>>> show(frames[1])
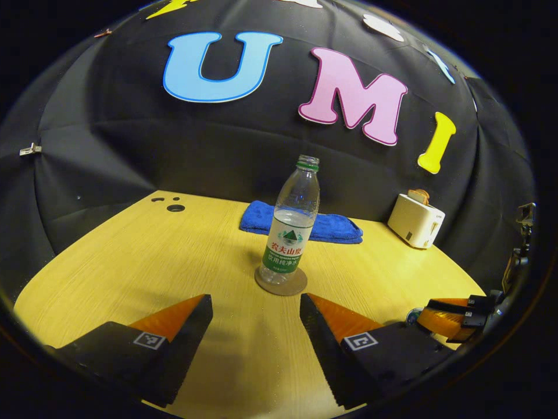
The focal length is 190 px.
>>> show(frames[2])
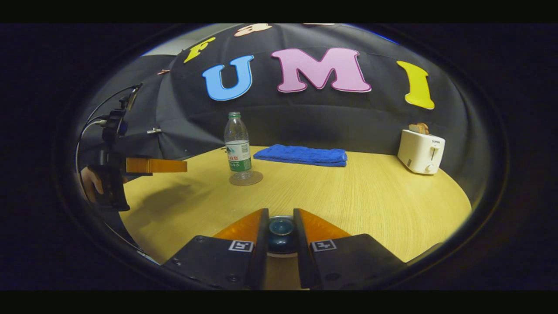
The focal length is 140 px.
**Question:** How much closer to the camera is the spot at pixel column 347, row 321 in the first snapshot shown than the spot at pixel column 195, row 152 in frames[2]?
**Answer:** 0.761 metres

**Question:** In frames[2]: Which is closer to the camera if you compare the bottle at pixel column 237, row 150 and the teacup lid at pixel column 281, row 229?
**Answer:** The teacup lid

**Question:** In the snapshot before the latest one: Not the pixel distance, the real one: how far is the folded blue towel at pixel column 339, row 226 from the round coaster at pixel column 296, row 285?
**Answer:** 0.300 metres

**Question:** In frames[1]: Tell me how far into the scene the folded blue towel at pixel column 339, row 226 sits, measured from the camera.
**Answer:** 0.543 metres

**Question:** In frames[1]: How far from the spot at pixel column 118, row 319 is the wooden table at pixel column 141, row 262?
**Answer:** 0.143 metres

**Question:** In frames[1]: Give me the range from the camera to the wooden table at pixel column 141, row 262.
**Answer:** 0.255 metres

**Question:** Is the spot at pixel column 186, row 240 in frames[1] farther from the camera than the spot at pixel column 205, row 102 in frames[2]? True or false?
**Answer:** False

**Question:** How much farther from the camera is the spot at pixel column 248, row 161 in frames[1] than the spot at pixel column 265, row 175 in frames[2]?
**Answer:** 0.118 metres

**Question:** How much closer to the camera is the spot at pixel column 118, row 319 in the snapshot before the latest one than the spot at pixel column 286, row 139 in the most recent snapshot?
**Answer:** 0.510 metres

